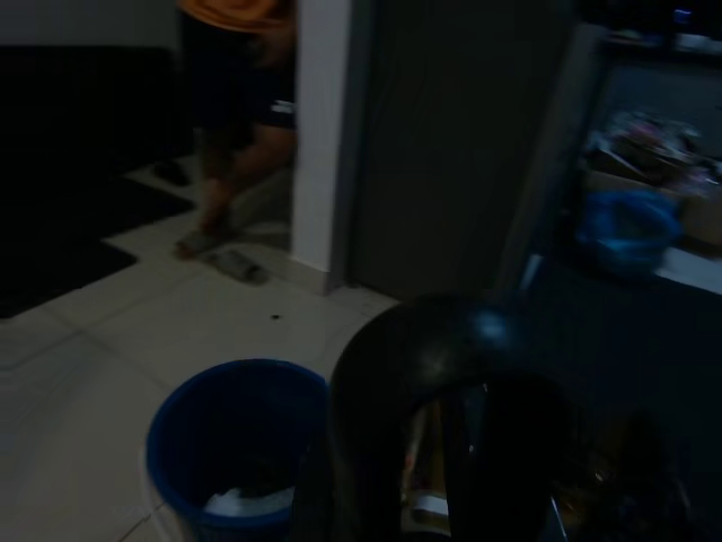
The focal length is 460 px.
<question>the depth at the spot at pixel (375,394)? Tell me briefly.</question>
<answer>Estimated at 7 centimetres.</answer>
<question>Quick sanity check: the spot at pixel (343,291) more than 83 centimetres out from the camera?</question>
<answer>yes</answer>
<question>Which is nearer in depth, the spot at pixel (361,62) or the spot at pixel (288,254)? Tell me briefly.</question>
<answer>Should be the spot at pixel (361,62).</answer>
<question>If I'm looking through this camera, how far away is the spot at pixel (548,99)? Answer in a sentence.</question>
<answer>I'd say 101 centimetres.</answer>
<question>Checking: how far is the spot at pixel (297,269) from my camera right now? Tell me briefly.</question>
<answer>146 centimetres, roughly.</answer>
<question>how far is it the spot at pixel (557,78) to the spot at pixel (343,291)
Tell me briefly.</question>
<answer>Just about 85 centimetres.</answer>
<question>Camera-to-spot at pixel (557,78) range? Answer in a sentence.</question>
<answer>The camera is 98 centimetres from the spot at pixel (557,78).</answer>
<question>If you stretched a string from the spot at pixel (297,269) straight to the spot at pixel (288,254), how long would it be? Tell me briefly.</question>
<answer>21 centimetres</answer>
